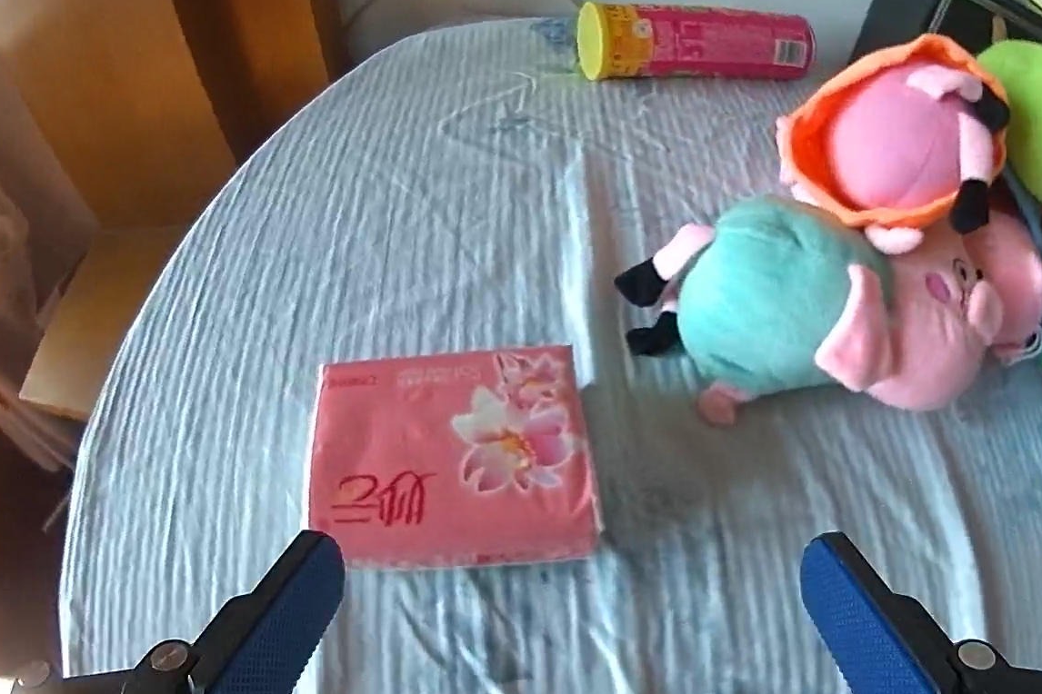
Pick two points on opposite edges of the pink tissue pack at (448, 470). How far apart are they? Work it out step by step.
Real size ≈ 8.8 cm
Edge pixels: (440, 355), (455, 566)
Size in the image = √((455 − 440)² + (566 − 355)²) = 212 px
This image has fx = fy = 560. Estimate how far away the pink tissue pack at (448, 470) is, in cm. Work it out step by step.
Distance from the camera = focal length × real size / size in the image = 560 × 8.8 / 212 = 23.2 cm
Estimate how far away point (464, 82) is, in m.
0.423
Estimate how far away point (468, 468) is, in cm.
21.2
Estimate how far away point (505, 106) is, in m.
0.406
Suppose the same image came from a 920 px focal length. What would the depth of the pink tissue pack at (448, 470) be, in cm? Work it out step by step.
Distance from the camera = focal length × real size / size in the image = 920 × 8.8 / 212 = 38.2 cm
